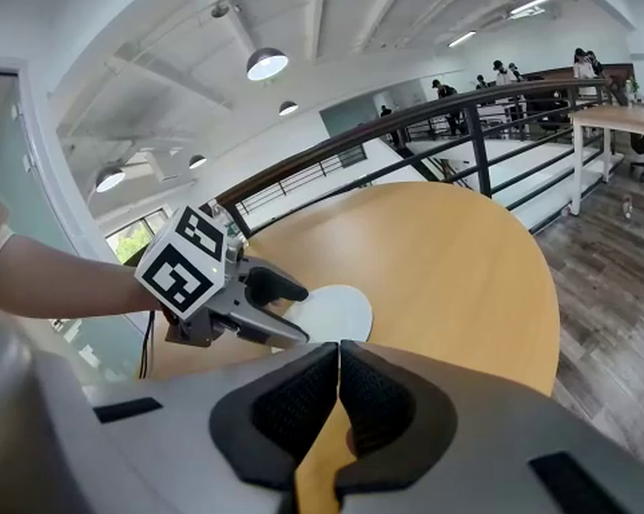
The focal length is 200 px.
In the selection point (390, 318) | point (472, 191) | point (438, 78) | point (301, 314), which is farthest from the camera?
point (438, 78)

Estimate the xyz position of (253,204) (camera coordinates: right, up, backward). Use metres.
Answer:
(-2.326, 1.718, -6.499)

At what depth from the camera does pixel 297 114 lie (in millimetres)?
5408

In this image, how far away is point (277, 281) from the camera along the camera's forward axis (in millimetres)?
288

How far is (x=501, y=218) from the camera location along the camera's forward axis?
280 mm

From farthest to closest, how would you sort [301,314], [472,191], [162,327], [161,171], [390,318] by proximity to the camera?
[161,171]
[162,327]
[472,191]
[301,314]
[390,318]

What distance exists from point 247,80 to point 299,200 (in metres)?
3.839

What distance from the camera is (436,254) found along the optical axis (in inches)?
11.73

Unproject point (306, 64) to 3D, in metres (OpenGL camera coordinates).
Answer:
(-0.596, 5.668, -4.504)

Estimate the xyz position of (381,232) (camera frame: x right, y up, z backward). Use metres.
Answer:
(0.131, 0.053, -0.430)

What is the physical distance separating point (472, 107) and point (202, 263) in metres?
1.308

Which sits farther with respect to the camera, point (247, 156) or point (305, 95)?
point (247, 156)

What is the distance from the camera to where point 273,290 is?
0.293 metres

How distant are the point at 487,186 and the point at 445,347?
122.4 cm

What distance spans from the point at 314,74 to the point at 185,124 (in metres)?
4.042

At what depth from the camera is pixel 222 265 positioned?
185 mm

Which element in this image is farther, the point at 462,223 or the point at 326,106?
the point at 326,106

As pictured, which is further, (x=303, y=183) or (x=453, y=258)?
(x=303, y=183)

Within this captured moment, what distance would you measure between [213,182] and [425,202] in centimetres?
746.5

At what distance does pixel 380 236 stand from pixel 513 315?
291mm

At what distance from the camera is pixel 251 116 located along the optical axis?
5265 millimetres

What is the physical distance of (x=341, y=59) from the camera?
447.7 cm

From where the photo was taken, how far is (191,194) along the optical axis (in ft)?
20.937
